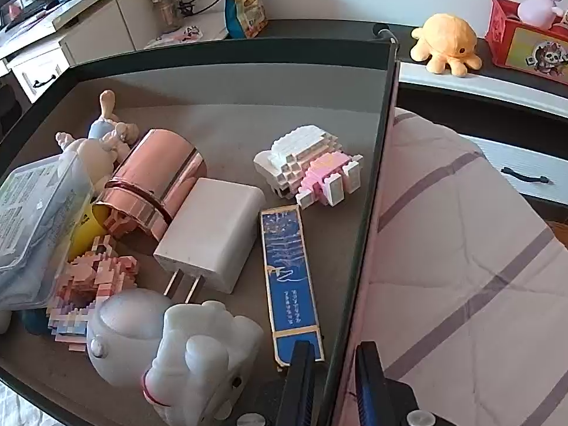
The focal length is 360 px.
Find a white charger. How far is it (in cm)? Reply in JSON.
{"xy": [213, 231], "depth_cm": 15.9}
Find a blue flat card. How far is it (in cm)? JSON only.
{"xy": [289, 272], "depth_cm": 15.6}
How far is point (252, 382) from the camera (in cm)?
14.2
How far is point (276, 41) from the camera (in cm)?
20.0
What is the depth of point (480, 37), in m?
0.942
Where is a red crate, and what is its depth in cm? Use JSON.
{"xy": [545, 43], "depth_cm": 72.9}
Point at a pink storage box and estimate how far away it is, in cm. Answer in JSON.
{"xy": [369, 190], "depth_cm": 12.9}
